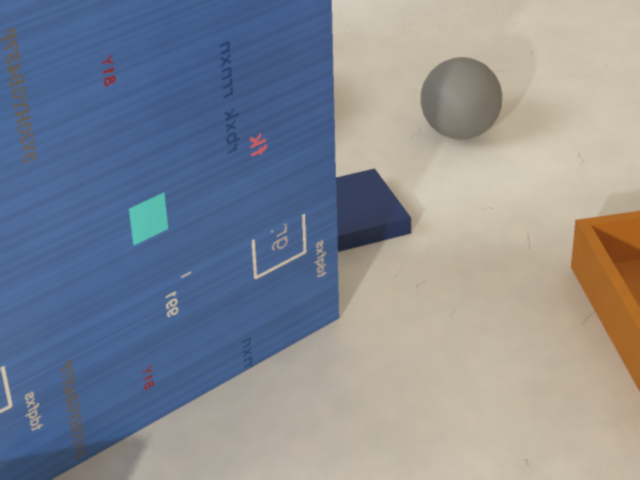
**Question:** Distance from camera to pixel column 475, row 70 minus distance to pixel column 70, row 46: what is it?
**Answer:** Pixel column 475, row 70 is 25.8 cm farther back.

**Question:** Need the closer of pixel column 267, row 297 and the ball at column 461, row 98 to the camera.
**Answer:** Pixel column 267, row 297 is closer to the camera.

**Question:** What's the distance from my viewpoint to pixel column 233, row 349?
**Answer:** Estimated at 61.9 cm.

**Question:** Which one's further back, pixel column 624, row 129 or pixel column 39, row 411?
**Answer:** Farther: pixel column 624, row 129

